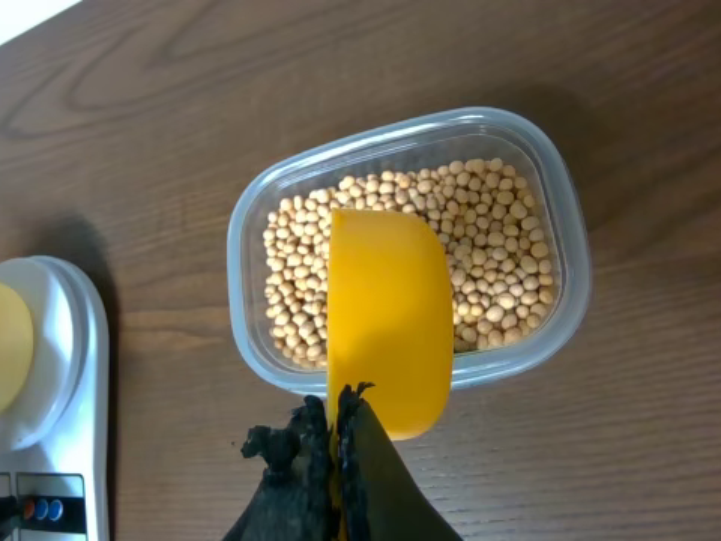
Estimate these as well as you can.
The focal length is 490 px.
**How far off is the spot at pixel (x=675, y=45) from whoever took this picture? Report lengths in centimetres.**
Maybe 26.9 centimetres.

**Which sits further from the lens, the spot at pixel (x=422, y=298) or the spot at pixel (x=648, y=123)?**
The farther one is the spot at pixel (x=648, y=123).

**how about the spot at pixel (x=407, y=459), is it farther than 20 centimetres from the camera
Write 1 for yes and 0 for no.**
1

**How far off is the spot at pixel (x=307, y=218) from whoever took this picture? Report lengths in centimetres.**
About 25.6 centimetres.

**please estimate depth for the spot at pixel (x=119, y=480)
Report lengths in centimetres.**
Around 32.5 centimetres.

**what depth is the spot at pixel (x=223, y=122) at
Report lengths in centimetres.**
Depth: 36.0 centimetres.

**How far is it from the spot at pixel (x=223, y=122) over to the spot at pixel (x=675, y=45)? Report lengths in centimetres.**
I'd say 28.4 centimetres.

